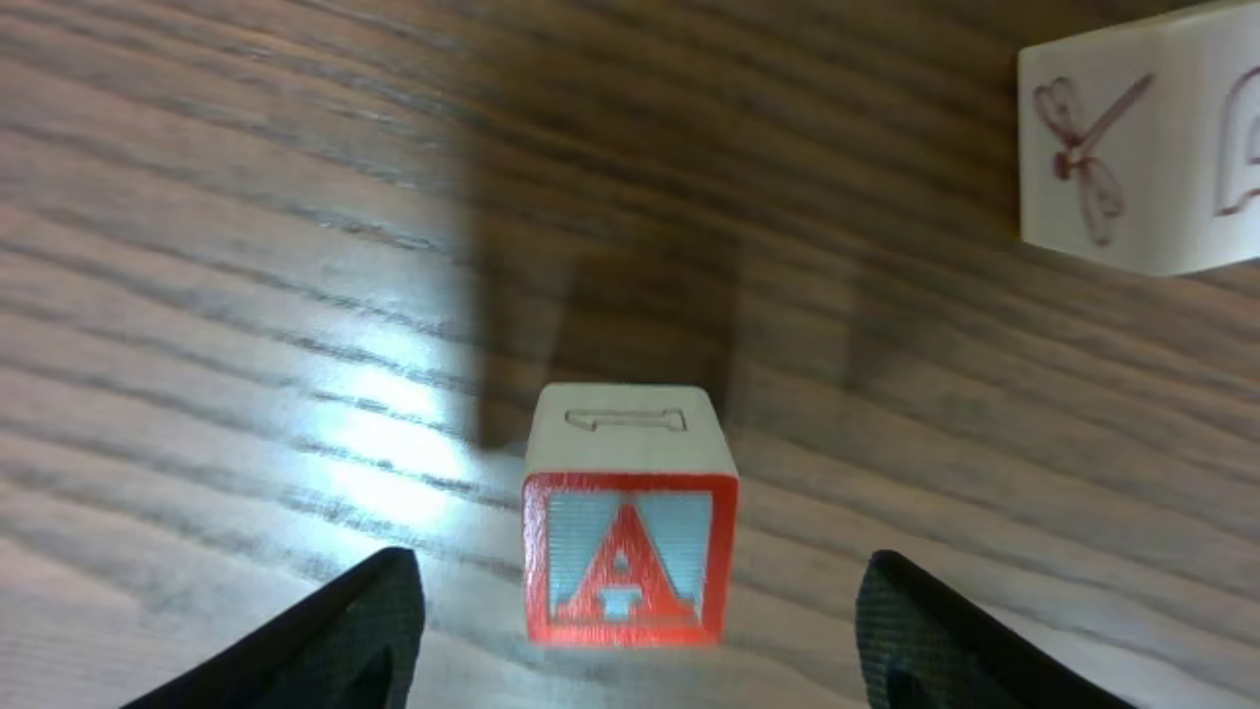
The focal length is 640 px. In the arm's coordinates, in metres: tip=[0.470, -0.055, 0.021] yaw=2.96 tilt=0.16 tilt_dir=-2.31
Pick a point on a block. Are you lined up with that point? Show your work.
Block: pixel (632, 479)
Going straight down, the gripper lands at: (628, 580)
Error right in the picture ~ 0.001 m
Error up in the picture ~ 0.018 m
Picture right, in the arm's axes = (cos(yaw), sin(yaw)) = (cos(2.96), sin(2.96)) = (-0.984, 0.181)
Picture up, in the arm's axes = (-sin(yaw), cos(yaw)) = (-0.181, -0.984)
Move = error right * picture right + error up * picture up = 0.001 * (-0.984, 0.181) + 0.018 * (-0.181, -0.984) = (-0.004, -0.018) m
Goal = tip + move = (0.470, -0.055) + (-0.004, -0.018) = (0.466, -0.073) m
Length of the move = sqrt((-0.004)**2 + (-0.018)**2) = 0.018 m
Lined up (within 0.02 m)? 0.018 < 0.02, so yes
